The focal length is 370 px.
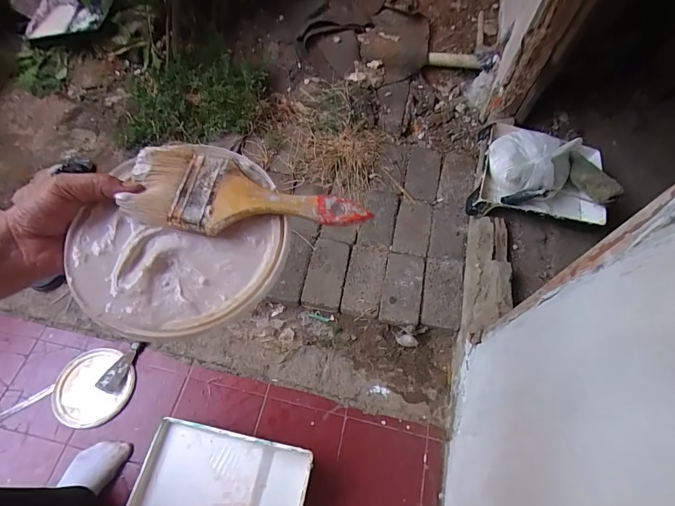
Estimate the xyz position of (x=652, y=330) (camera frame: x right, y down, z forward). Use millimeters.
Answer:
(325, 80, 381)

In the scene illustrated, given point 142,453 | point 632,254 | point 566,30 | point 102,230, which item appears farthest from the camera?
point 566,30

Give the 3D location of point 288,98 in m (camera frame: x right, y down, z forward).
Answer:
(-0.176, -0.562, 1.341)

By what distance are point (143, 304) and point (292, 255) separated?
77.9 centimetres

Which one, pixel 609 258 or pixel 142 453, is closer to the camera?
pixel 609 258

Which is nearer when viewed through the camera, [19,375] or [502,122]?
[19,375]

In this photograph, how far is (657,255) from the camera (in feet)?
1.289

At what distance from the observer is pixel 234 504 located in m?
0.780

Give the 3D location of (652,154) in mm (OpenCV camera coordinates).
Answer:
(1025, -321, 1199)

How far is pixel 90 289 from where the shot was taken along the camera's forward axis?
293mm

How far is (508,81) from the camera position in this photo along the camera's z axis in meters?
1.112

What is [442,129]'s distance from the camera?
1.304 m

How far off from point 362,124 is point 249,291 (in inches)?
42.73

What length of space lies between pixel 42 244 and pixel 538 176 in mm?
1092

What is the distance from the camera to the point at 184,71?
4.131 feet

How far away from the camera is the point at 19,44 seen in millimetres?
1344

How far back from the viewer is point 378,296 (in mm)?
1025

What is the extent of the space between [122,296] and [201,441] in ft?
2.222

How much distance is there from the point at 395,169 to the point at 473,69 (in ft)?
1.468

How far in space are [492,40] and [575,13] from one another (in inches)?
18.53

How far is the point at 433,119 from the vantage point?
1.310 metres

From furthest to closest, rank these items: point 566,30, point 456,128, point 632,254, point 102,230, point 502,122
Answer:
point 456,128
point 502,122
point 566,30
point 632,254
point 102,230

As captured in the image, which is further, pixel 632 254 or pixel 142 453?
pixel 142 453
